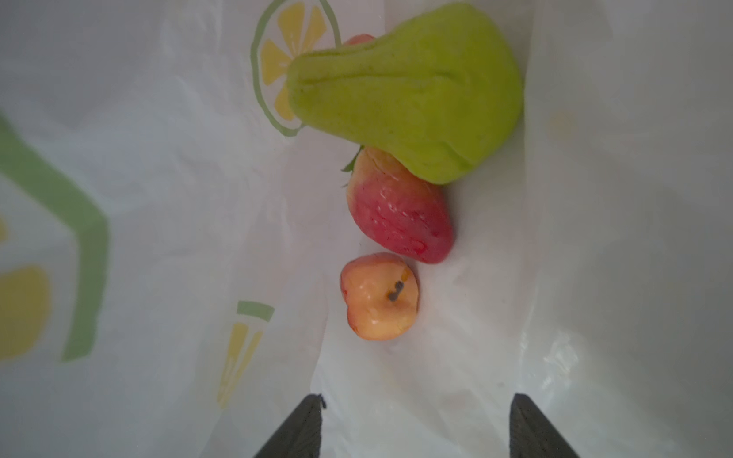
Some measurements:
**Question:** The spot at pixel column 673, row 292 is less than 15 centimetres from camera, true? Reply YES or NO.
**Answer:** YES

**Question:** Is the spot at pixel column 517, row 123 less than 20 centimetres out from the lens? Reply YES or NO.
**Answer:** YES

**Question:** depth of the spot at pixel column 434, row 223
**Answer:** 15.7 centimetres

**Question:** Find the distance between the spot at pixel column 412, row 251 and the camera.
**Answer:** 16.6 centimetres

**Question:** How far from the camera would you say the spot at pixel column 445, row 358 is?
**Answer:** 17.8 centimetres

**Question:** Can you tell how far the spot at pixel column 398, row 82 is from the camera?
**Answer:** 11.5 centimetres

